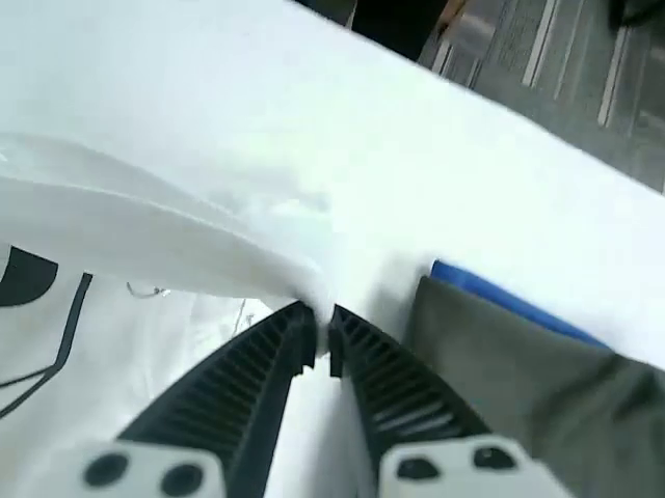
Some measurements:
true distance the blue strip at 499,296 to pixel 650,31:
157 centimetres.
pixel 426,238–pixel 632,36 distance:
150 centimetres.
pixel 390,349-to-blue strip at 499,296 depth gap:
13 centimetres.
